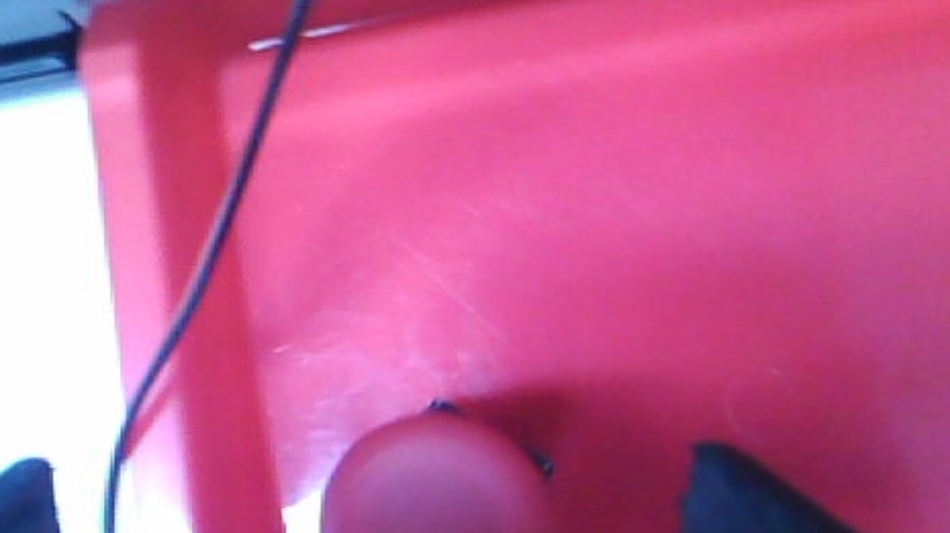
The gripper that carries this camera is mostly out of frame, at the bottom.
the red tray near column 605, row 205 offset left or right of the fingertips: 52 mm to the right
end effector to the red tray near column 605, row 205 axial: 128 mm
